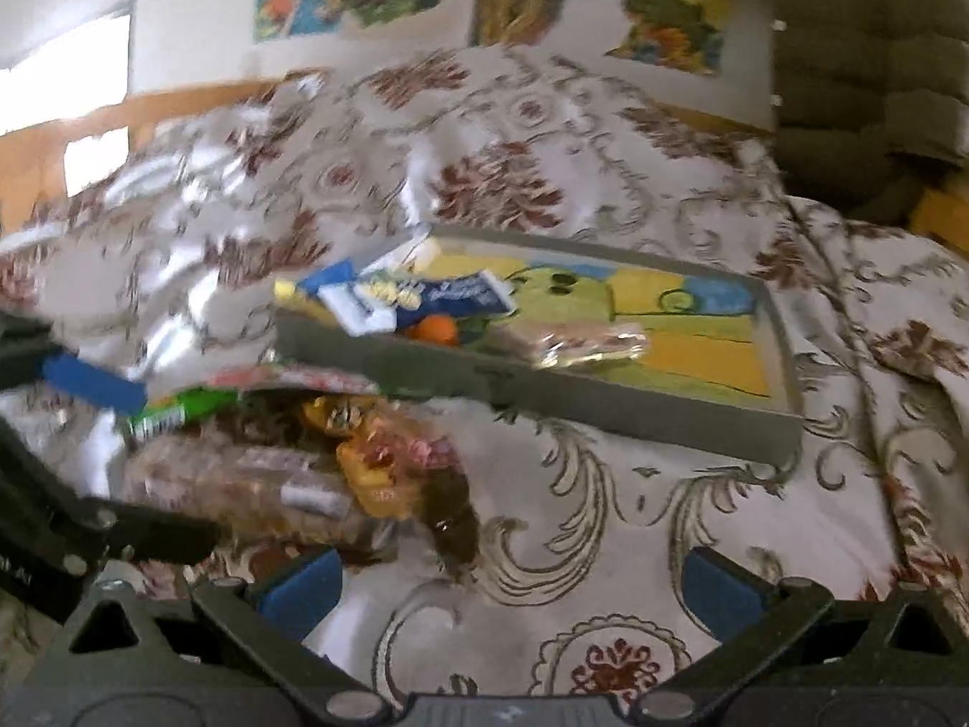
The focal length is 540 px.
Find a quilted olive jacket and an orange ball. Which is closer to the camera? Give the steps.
Quilted olive jacket: pixel (883, 108), depth ~ 49.6 cm
Orange ball: pixel (439, 328), depth ~ 33.7 cm
Comparison: 33.7 < 49.6
Closer to the camera: orange ball
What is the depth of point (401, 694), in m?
0.177
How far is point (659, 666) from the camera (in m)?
0.179
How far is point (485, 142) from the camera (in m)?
0.592
